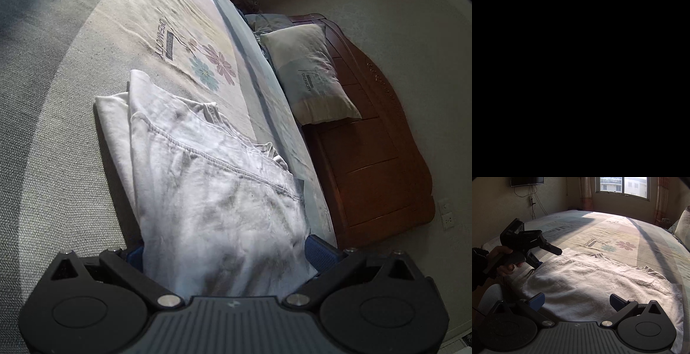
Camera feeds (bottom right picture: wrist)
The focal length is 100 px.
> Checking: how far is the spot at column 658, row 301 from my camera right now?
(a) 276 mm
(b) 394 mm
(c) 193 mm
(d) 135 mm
(c)
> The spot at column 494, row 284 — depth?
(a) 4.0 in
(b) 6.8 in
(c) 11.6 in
(c)
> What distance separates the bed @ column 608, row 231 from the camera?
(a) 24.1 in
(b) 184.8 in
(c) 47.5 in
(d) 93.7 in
(a)
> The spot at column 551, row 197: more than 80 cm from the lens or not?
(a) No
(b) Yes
(b)
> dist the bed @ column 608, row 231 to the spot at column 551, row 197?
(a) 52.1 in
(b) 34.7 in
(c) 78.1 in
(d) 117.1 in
(c)
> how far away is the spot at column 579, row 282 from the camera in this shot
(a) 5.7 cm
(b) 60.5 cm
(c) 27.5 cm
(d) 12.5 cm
(c)
